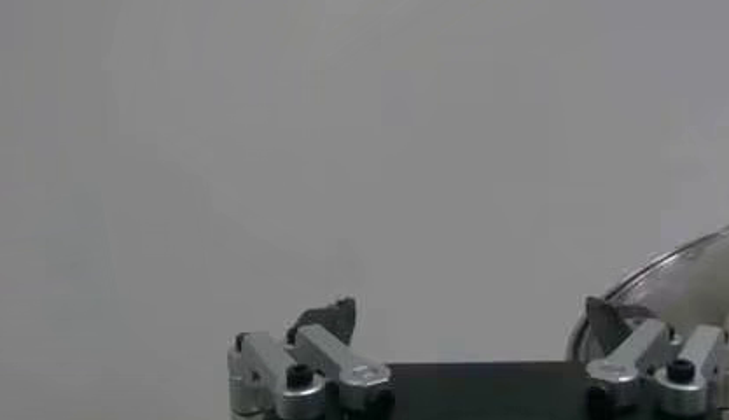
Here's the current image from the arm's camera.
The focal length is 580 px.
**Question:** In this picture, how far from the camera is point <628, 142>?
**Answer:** It's roughly 57.1 centimetres from the lens.

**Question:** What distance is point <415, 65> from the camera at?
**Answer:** Point <415, 65> sits about 56.8 centimetres away.

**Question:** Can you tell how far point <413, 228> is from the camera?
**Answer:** 59.9 centimetres.

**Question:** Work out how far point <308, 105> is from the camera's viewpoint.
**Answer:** I'd estimate 58.2 centimetres.

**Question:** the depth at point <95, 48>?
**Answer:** Approximately 59.2 centimetres.

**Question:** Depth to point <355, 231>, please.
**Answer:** 60.5 centimetres, roughly.

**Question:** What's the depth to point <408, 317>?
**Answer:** Roughly 60.9 centimetres.

